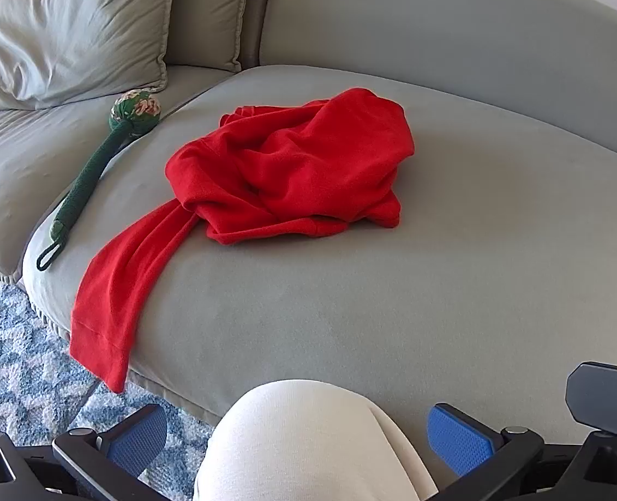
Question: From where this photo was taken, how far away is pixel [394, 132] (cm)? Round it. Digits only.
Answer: 41

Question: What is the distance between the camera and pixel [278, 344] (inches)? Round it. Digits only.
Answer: 11

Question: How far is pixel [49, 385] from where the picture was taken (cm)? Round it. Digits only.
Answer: 64

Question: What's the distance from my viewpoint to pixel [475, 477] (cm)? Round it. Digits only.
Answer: 7

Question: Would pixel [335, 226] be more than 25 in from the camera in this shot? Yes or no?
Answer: No

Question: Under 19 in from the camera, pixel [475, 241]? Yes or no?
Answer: Yes

